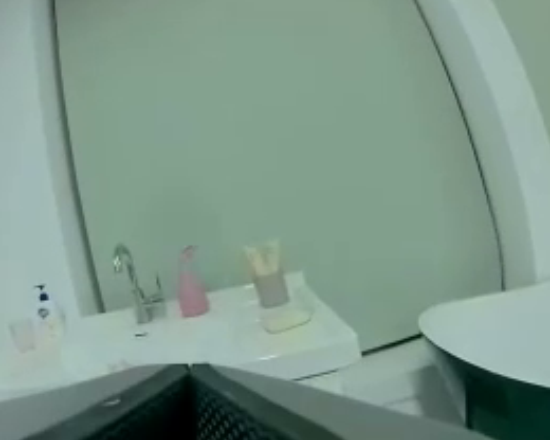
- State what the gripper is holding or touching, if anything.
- The gripper doesn't appear to be holding or touching anything.
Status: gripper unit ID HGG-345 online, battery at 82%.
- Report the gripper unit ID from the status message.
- HGG-345
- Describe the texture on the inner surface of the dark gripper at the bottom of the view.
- A grid of small bumps or dimples
- At what distance from the camera does point 210,39 appear?
- Roughly 46.1 inches from the viewpoint.
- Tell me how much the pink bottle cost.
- Can't tell from the photo
- How far away does the dish located at 282,316 sit from the point where this was shot?
- Roughly 31.0 inches from the viewpoint.
